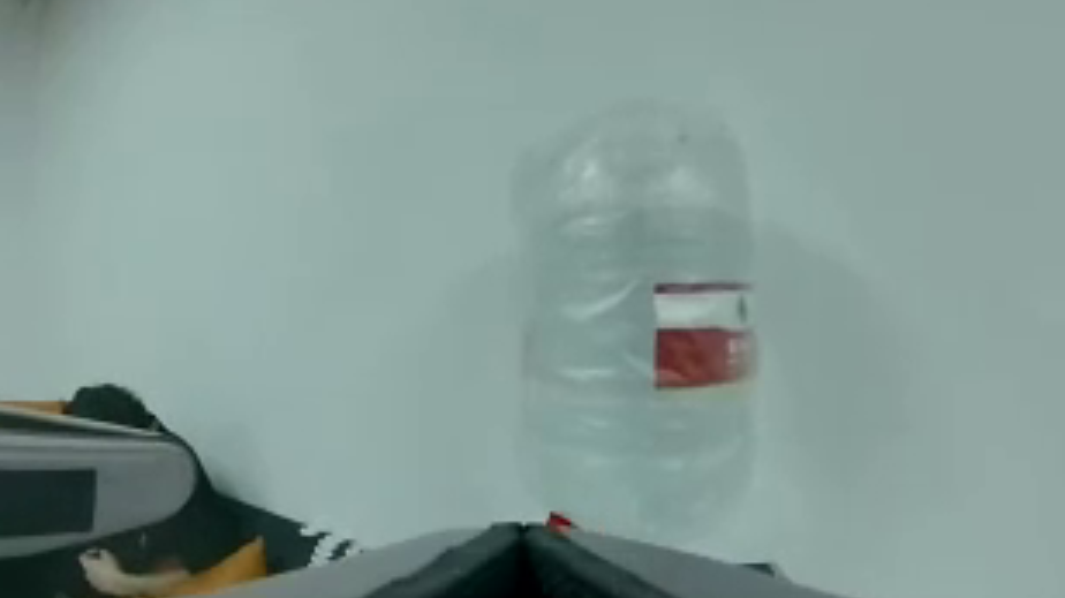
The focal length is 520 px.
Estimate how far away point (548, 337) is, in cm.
53.5
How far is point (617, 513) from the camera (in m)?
0.490
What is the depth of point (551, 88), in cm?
83.8
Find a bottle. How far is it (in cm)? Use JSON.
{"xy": [641, 309], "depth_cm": 48.1}
